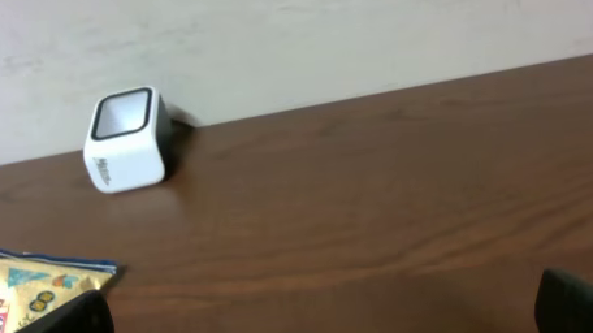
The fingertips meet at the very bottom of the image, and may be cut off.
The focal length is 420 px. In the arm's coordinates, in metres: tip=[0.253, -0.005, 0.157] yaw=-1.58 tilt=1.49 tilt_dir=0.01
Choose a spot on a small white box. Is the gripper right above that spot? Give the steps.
Small white box: at (130, 130)
Going straight down, the gripper lands: below the image
Gap right in the image ≈ -0.228 m
Gap up in the image ≈ 0.368 m
Image right, in the arm's axes = (cos(yaw), sin(yaw)) = (cos(-1.58), sin(-1.58)) = (-0.009, -1.000)
Image up, in the arm's axes = (-sin(yaw), cos(yaw)) = (1.000, -0.009)
Move = gap right · image right + gap up · image up = -0.228 · (-0.009, -1.000) + 0.368 · (1.000, -0.009) = (0.370, 0.225) m
Goal = tip + move = (0.253, -0.005) + (0.370, 0.225) = (0.623, 0.220) m
Length of the move = √(0.370² + 0.225²) = 0.433 m
Lined up (within 0.02 m)? 0.433 ≥ 0.02, so no
